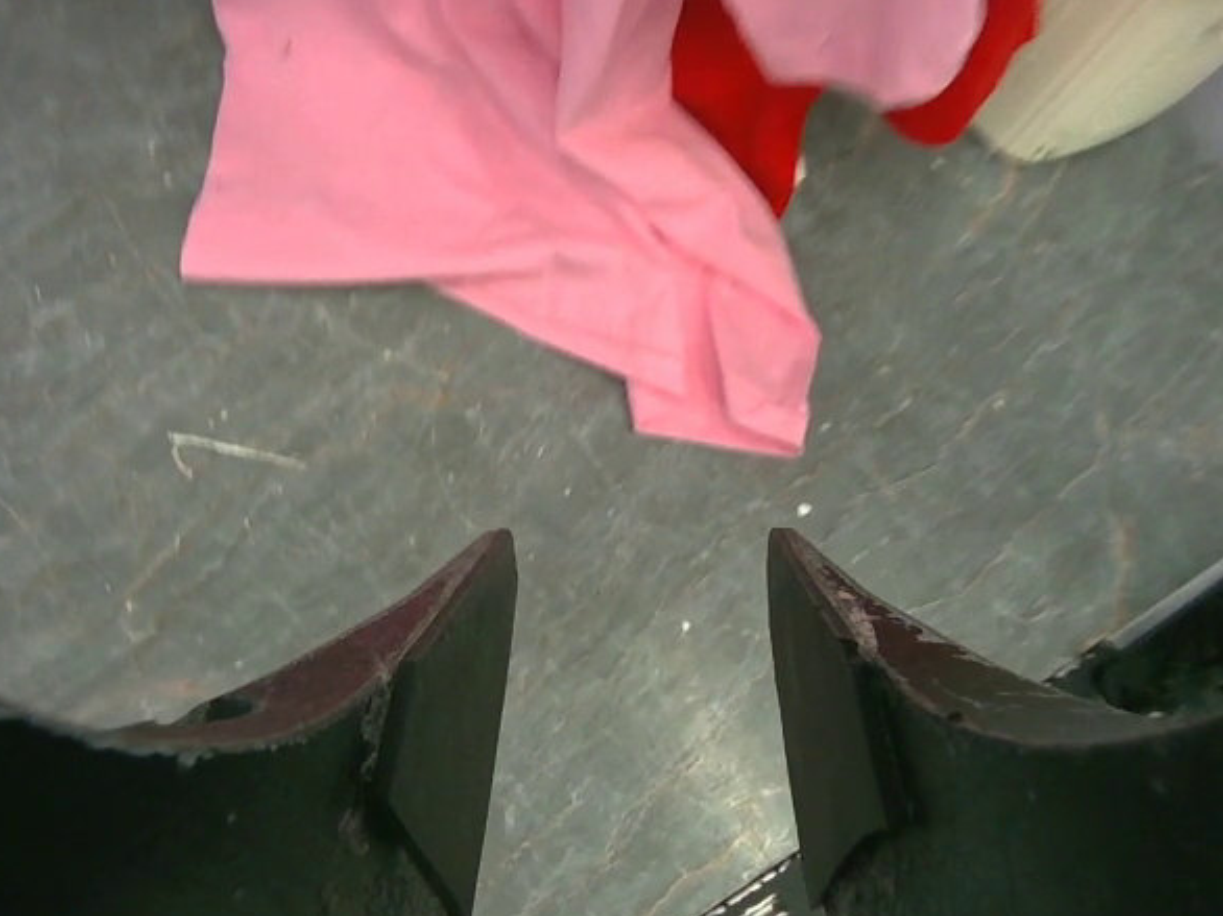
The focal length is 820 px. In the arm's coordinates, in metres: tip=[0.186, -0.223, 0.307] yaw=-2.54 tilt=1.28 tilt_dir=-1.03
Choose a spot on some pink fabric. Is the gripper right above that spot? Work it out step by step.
Pink fabric: at (451, 115)
Going straight down, the gripper lands at: (524, 698)
Gap right in the image ~ -0.063 m
Gap up in the image ~ 0.329 m
Image right, in the arm's axes = (cos(yaw), sin(yaw)) = (cos(-2.54), sin(-2.54)) = (-0.824, -0.566)
Image up, in the arm's axes = (-sin(yaw), cos(yaw)) = (0.566, -0.824)
Move = gap right * image right + gap up * image up = -0.063 * (-0.824, -0.566) + 0.329 * (0.566, -0.824) = (0.238, -0.235) m
Goal = tip + move = (0.186, -0.223) + (0.238, -0.235) = (0.424, -0.458) m
Distance to move = sqrt(0.238**2 + (-0.235)**2) = 0.334 m
Lined up (within 0.02 m)? 0.334 >= 0.02, so no
